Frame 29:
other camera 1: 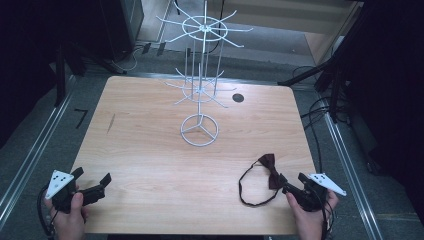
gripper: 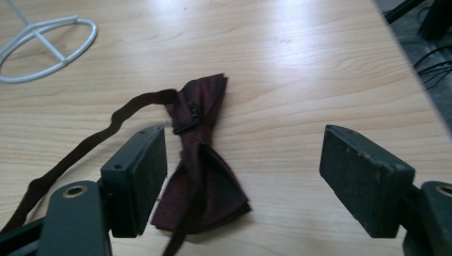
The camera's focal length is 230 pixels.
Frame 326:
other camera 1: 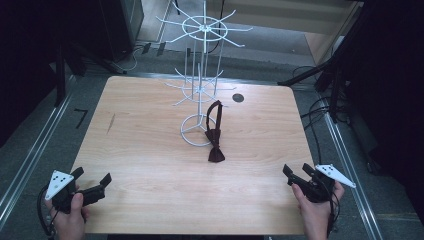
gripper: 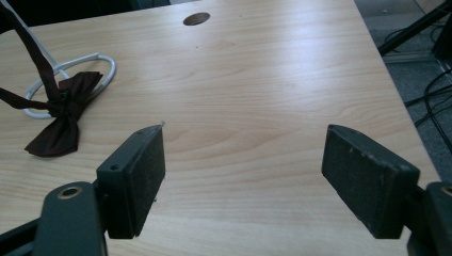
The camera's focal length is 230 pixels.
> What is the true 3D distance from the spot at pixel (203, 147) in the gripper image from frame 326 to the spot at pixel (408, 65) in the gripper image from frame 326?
approx. 137.0 cm
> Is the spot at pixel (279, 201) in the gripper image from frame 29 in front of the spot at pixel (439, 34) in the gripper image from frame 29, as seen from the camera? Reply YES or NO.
YES
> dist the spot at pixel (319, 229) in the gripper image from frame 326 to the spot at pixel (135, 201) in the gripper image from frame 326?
approx. 13.0 cm
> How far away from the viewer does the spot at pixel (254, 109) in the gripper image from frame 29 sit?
approx. 18.7 cm
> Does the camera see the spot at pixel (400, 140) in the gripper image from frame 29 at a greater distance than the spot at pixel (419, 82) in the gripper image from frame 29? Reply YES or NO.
NO
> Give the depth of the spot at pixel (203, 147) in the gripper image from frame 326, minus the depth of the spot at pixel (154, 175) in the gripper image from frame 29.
12.9 cm
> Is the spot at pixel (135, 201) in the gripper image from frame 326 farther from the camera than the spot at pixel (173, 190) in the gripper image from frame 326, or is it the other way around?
the spot at pixel (173, 190) in the gripper image from frame 326
